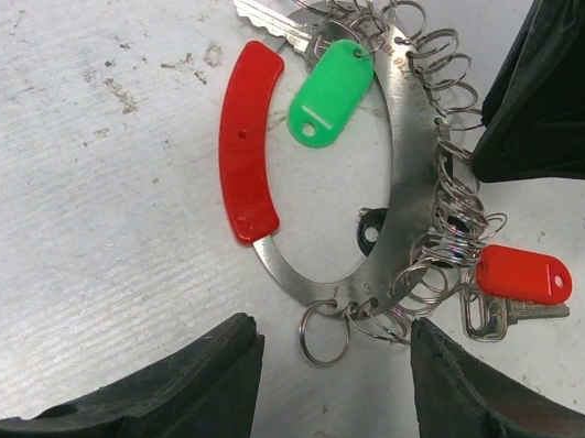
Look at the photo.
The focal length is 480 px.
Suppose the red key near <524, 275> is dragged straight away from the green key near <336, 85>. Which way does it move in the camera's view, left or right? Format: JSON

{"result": "right"}

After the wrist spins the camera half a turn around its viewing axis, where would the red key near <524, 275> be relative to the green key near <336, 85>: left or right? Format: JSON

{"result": "left"}

